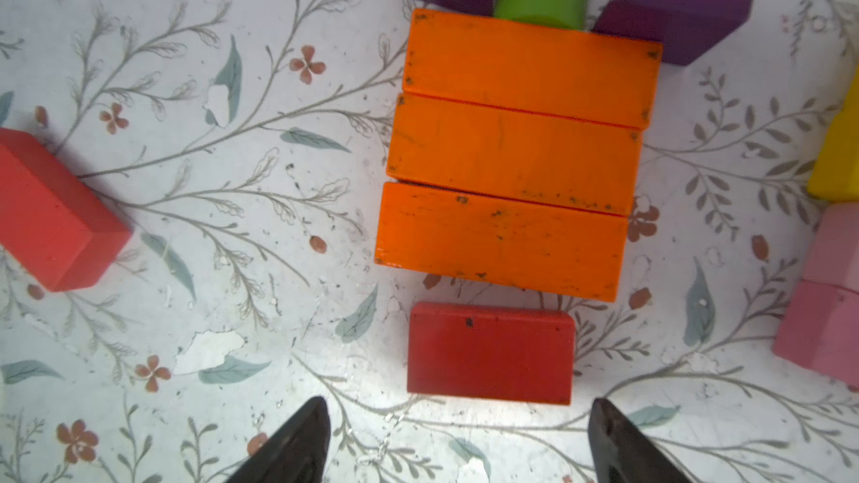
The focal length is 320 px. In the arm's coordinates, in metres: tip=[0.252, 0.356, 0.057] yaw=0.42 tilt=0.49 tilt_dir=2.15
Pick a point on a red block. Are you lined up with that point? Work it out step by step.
Red block: pixel (481, 351)
Spot straight below the gripper: (467, 384)
Gap right in the picture ≈ 0.005 m
Gap up in the picture ≈ 0.011 m
Picture right, in the arm's axes = (cos(yaw), sin(yaw)) = (cos(0.42), sin(0.42)) = (0.913, 0.408)
Picture up, in the arm's axes = (-sin(yaw), cos(yaw)) = (-0.408, 0.913)
Move = gap right × picture right + gap up × picture up = 0.005 × (0.913, 0.408) + 0.011 × (-0.408, 0.913) = (0.000, 0.012) m
Target = tip + move = (0.252, 0.356) + (0.000, 0.012) = (0.252, 0.368) m
Length of the move = √(0.000² + 0.012²) = 0.012 m
Lined up (within 0.02 m)? 0.012 < 0.02, so yes
